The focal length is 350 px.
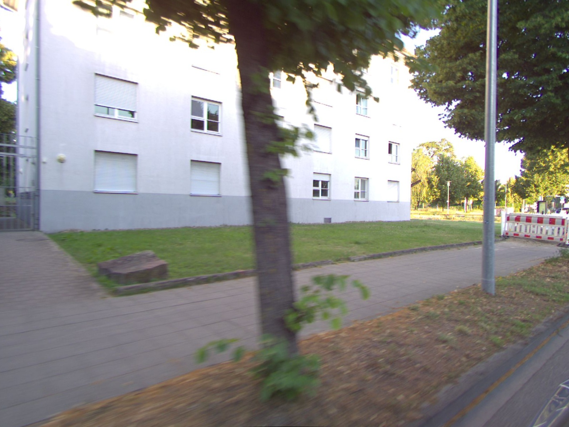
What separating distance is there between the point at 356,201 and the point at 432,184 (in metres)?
43.5

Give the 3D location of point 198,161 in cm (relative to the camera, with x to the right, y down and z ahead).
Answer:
(-379, -224, 1566)

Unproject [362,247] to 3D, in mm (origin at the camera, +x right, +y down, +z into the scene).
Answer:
(2293, 949, 10375)

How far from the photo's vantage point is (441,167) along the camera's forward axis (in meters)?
58.4

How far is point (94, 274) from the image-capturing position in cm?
623

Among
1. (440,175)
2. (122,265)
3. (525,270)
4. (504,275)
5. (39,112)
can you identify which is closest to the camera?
(122,265)

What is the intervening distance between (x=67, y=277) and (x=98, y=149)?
8.41 meters

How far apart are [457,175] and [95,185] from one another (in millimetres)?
57663

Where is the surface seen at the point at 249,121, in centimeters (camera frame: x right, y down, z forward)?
(-25, -64, 255)

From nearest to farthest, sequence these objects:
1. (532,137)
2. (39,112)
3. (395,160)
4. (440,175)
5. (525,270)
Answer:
1. (525,270)
2. (532,137)
3. (39,112)
4. (395,160)
5. (440,175)

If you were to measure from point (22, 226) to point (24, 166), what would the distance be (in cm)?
296

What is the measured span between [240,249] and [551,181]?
43.1 meters

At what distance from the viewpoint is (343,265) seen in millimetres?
7720

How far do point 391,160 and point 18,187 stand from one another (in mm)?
21553

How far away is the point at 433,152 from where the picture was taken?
218 ft

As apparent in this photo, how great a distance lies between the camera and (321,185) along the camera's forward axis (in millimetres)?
20792

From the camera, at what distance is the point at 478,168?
6750 centimetres

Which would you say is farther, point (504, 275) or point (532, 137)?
point (532, 137)

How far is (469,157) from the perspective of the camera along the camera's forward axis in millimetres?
67419

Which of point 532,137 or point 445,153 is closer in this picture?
point 532,137

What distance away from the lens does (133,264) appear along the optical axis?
604 cm

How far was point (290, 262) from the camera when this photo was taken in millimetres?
7640

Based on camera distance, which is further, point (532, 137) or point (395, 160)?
point (395, 160)
